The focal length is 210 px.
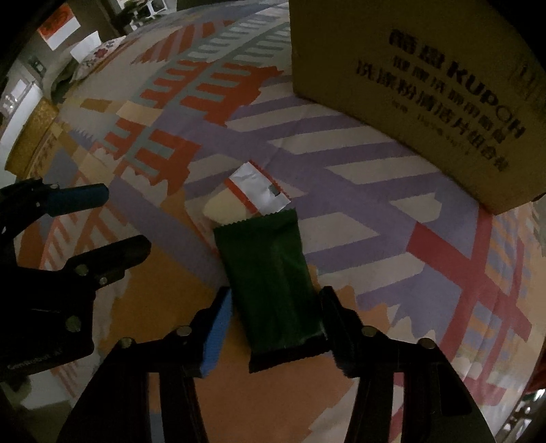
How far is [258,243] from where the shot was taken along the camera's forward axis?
122 mm

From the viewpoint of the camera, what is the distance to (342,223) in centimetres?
13.4

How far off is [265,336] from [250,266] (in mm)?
41

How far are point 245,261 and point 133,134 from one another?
0.20m

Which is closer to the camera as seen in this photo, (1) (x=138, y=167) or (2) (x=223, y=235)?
(2) (x=223, y=235)

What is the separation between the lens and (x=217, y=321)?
8.8 centimetres

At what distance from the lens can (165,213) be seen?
0.484 feet

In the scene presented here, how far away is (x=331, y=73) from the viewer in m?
0.12

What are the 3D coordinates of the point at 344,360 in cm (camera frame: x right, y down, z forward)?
(2.7, 5.0, 6.9)

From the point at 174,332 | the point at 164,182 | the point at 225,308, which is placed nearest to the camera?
the point at 174,332

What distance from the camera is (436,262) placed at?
0.399 ft

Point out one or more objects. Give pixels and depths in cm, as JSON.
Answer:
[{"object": "white-and-red snack packet", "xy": [252, 190], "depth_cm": 13.7}, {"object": "patterned cloth", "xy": [239, 102], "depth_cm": 16.8}, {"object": "cardboard box", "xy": [410, 85], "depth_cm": 8.8}, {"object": "green snack packet", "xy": [273, 283], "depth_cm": 11.7}]

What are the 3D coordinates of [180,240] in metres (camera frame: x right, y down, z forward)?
(-0.070, 0.004, 0.141)

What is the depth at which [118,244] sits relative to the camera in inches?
3.41

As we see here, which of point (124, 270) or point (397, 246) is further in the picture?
point (397, 246)

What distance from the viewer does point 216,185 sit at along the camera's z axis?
148 millimetres

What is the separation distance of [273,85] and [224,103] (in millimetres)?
52

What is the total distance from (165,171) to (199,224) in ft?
0.21
